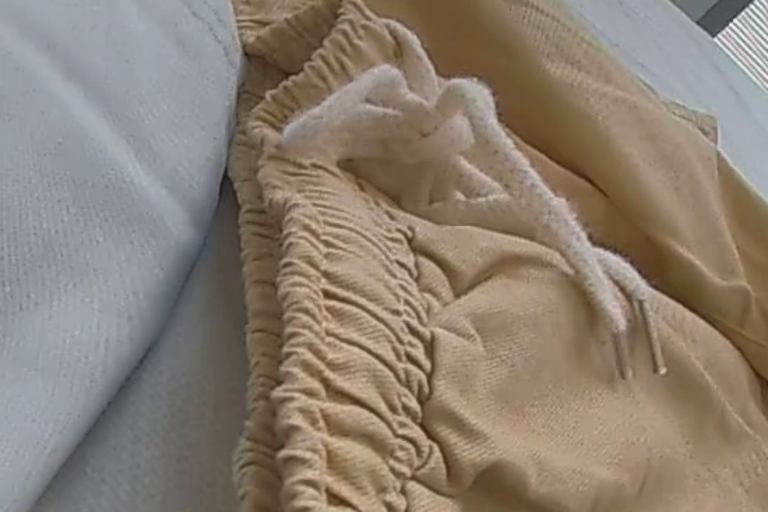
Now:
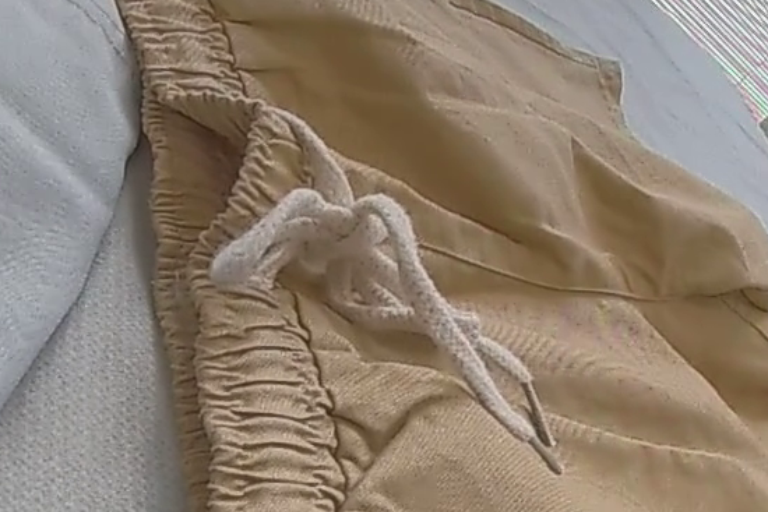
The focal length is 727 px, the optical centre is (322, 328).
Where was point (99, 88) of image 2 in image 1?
[199, 93]
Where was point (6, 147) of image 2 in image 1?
[90, 157]
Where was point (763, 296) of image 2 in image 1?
out of view
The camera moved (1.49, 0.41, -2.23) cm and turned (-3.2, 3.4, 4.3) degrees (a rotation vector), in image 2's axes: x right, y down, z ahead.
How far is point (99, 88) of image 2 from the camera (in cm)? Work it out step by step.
Same point in image 1: (199, 93)
Lens distortion: too large to triangulate
Estimated depth ≈ 17.0 cm
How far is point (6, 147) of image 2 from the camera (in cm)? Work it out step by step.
Same point in image 1: (90, 157)
Lens distortion: too large to triangulate
Estimated depth ≈ 14.1 cm
